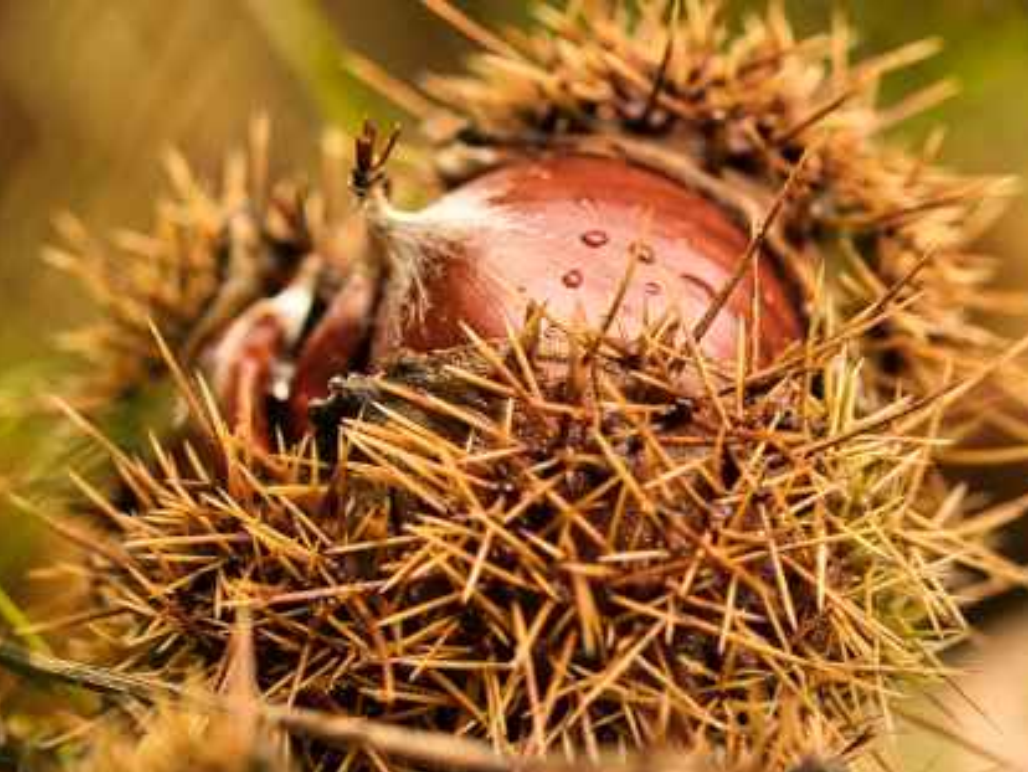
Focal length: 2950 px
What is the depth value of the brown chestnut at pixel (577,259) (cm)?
21.0 cm.
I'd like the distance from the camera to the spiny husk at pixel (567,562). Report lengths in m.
0.200 m.
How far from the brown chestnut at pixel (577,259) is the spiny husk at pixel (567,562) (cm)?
2.4 cm.
